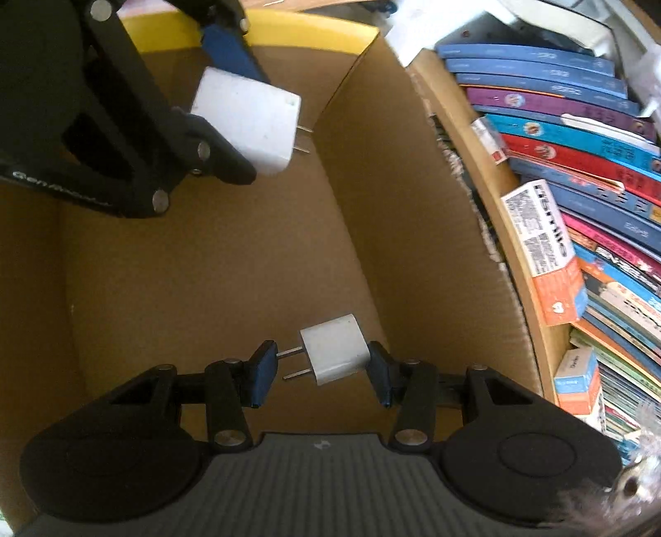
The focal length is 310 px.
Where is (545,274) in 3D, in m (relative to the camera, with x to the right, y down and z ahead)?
(0.220, -0.001, 0.242)

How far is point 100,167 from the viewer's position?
0.200 ft

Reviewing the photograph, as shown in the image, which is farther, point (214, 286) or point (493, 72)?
point (493, 72)

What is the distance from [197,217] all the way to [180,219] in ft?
0.039

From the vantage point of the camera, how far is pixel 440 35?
262 mm

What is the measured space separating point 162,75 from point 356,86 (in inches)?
4.70

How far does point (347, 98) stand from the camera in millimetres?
183

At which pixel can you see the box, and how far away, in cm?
(207, 269), 18.6 cm

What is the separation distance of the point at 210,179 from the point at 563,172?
0.334m

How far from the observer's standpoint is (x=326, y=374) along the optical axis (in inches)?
4.93

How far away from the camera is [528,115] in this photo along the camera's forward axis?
0.245m

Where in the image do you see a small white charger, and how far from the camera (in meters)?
(336, 355), 0.128 meters

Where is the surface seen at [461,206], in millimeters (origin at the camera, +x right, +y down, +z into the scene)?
(67, -33, 132)

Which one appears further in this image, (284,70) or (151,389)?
(284,70)

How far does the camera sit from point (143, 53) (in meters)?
0.104

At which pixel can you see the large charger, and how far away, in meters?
(248, 120), 0.120 meters

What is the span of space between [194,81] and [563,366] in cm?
40.4

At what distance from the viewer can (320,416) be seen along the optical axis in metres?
0.189

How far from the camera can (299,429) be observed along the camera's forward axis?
182 mm

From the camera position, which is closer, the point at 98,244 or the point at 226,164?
the point at 226,164
